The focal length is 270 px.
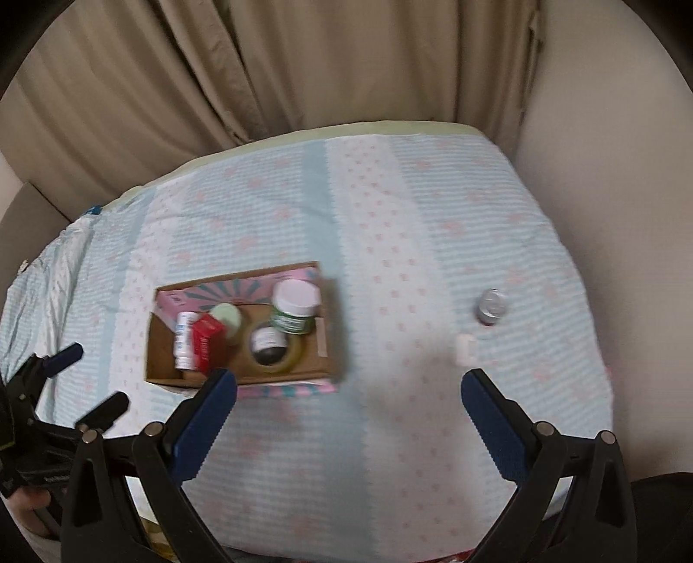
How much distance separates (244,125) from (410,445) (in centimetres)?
96.0

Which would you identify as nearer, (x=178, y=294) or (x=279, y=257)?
(x=178, y=294)

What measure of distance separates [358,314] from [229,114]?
725 mm

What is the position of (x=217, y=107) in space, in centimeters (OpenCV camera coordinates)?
(-38.6, -56.2, 59.0)

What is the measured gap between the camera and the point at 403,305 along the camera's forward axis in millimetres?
428

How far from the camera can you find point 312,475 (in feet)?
1.06

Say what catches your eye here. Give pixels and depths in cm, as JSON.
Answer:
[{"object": "small white plastic cap", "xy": [465, 349], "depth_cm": 38.0}]

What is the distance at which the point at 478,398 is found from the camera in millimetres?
89

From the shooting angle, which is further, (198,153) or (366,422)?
(198,153)

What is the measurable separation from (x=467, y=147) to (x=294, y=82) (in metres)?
0.53

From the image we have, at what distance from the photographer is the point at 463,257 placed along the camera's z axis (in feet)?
1.48

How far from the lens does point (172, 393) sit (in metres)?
0.39

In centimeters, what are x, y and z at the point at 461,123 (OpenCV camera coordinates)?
(39.5, -58.0, 71.1)

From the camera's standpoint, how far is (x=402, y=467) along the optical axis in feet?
1.04

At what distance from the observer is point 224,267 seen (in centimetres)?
49.6

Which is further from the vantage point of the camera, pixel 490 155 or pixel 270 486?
pixel 490 155

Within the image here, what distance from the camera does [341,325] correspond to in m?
0.42

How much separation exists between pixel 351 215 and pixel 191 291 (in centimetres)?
33.2
